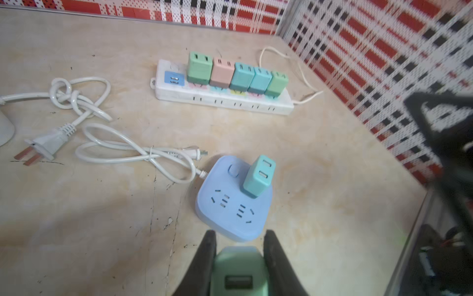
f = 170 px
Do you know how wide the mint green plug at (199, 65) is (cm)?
4.2 cm
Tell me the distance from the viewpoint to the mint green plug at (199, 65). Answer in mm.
292 mm
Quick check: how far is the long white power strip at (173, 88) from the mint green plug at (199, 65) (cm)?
6.1 cm
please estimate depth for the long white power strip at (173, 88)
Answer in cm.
29.6 cm
